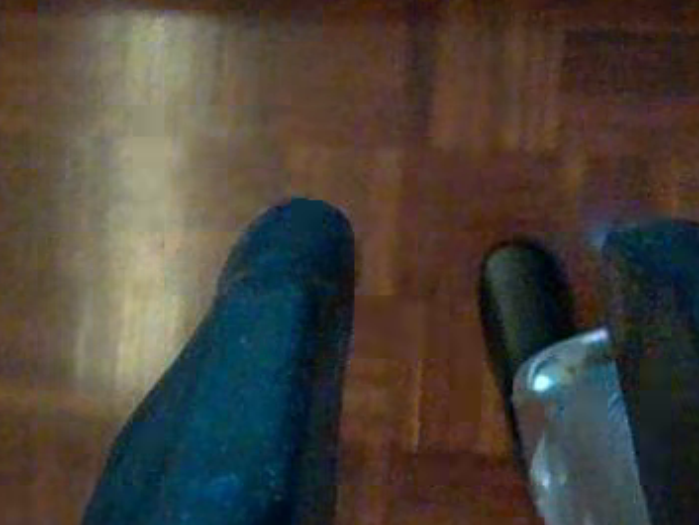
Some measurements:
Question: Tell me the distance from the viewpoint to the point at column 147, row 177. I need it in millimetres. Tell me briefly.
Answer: The point at column 147, row 177 is at a depth of 717 millimetres.

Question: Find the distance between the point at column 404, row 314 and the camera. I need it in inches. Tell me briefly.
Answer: The estimated depth of the point at column 404, row 314 from the camera is 27.0 inches.

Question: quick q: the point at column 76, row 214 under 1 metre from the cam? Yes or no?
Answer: yes

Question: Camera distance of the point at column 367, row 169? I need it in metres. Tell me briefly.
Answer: The range from the camera to the point at column 367, row 169 is 0.682 metres.

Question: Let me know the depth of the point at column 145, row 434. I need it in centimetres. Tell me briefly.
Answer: The camera is separated from the point at column 145, row 434 by 6.5 centimetres.

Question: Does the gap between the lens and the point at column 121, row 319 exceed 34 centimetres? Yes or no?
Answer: yes

